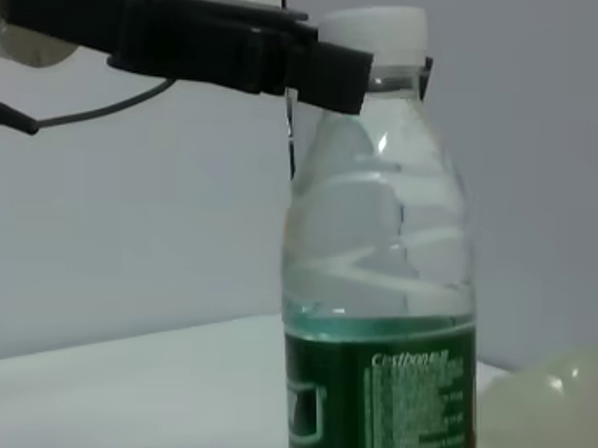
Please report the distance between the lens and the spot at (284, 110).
Depth: 928 mm.

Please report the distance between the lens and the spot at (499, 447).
Depth: 444 mm.

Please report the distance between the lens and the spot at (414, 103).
Depth: 332 mm.

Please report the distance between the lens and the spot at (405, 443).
Depth: 327 mm.

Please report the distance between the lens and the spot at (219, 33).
Depth: 323 mm.

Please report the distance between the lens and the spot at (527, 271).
Depth: 699 mm.

